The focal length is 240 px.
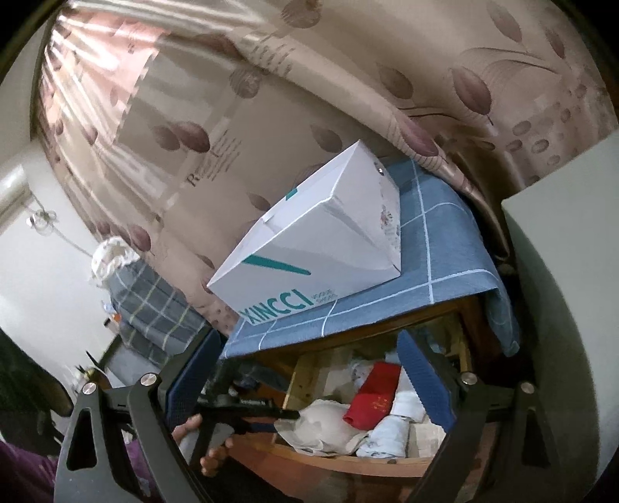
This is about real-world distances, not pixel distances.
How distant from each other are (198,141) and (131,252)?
40.59 inches

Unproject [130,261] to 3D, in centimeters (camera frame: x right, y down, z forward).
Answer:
(-101.7, -0.8, 109.0)

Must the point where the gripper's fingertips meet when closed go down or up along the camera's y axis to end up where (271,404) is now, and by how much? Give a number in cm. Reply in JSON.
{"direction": "down", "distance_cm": 17.4}

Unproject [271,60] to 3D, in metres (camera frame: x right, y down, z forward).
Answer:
(-0.057, -0.307, 0.262)

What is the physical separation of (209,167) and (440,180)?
0.597 m

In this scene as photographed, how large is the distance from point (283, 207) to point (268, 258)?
9.87 inches

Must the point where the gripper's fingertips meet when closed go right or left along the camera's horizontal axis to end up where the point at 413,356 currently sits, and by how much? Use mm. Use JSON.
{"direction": "right", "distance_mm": 44}

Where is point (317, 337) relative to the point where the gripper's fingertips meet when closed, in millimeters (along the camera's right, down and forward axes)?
(9, 48, 133)

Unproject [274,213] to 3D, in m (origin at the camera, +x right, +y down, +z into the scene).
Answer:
(-0.074, -0.109, 0.515)

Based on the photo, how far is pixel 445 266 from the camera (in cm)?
19.4

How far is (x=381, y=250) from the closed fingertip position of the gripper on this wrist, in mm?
131

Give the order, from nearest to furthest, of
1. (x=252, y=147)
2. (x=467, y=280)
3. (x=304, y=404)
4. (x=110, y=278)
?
(x=467, y=280) < (x=304, y=404) < (x=252, y=147) < (x=110, y=278)

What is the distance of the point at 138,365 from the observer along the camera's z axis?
876 millimetres

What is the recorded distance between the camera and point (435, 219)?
0.252 m

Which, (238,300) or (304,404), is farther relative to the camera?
(304,404)

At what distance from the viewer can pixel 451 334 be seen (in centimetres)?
32.4

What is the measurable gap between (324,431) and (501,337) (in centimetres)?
28.8

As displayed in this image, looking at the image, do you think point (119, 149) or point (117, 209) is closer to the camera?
point (119, 149)

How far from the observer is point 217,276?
1.264 ft

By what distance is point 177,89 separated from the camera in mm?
423

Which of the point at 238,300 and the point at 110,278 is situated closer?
the point at 238,300

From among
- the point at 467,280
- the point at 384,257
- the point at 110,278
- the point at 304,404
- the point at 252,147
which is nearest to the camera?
the point at 467,280

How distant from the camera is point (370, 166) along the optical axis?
318 mm

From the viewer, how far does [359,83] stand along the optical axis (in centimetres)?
27.5

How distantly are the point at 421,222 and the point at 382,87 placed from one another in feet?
0.960

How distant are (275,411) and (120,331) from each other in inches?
41.17

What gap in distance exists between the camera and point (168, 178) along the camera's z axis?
2.100 ft
